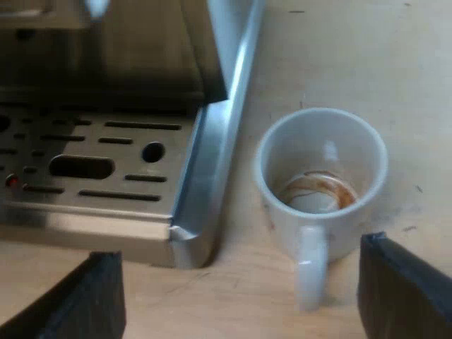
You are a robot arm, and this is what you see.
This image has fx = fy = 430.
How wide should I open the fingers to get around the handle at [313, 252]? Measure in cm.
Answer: 1.8 centimeters
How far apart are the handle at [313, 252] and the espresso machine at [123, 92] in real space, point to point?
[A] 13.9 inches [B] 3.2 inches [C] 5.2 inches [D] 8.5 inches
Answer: [D] 8.5 inches
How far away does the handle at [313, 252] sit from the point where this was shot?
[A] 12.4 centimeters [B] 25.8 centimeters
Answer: [B] 25.8 centimeters
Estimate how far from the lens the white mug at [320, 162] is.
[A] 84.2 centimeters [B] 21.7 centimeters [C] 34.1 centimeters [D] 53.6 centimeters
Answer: [C] 34.1 centimeters
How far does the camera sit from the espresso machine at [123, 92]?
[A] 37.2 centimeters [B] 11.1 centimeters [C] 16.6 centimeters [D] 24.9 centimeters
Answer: [A] 37.2 centimeters
